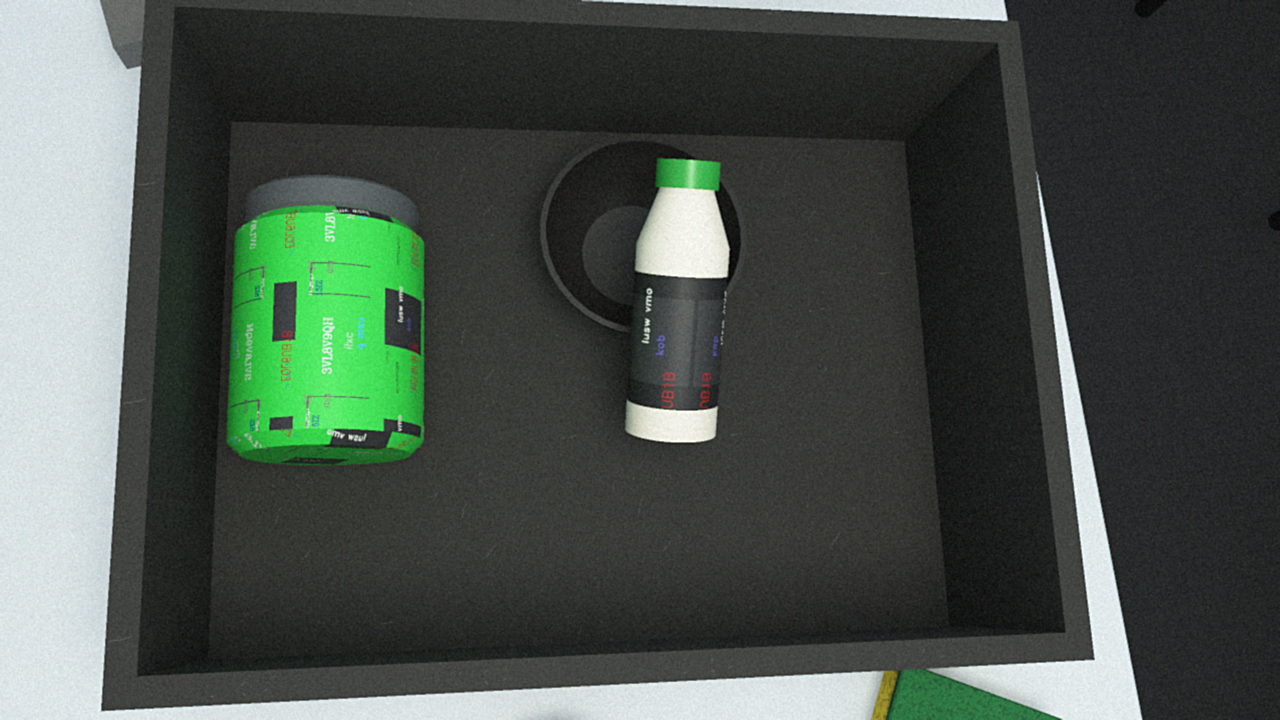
Operator: how far between the bottle at (x=678, y=307) and the jar at (x=327, y=324)
Robot: about 15.7 centimeters
Operator: how far apart the spot at pixel (x=923, y=692) and the spot at pixel (x=927, y=657)
Robot: about 10.4 centimeters
Operator: I need to know if the spot at pixel (x=833, y=372) is closer than 100 centimeters to the camera. Answer yes or no.
Robot: yes
Operator: Estimate the real-world distance between the spot at pixel (x=833, y=372) and the spot at pixel (x=1177, y=506).
Robot: about 113.1 centimeters
Operator: Can you tell how far the bottle at (x=678, y=307) is from the camera?
Robot: about 50.3 centimeters
